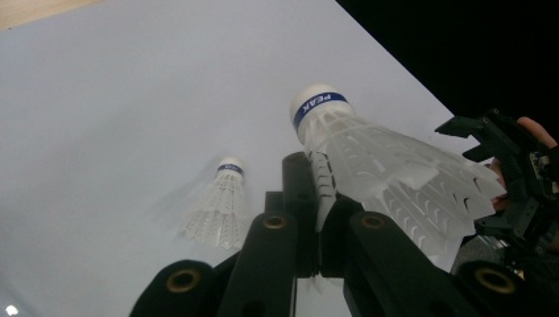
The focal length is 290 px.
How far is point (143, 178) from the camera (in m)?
0.259
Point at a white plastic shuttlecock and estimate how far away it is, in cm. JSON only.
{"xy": [224, 210], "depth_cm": 25.7}
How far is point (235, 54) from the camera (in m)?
0.352
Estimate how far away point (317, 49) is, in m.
0.408
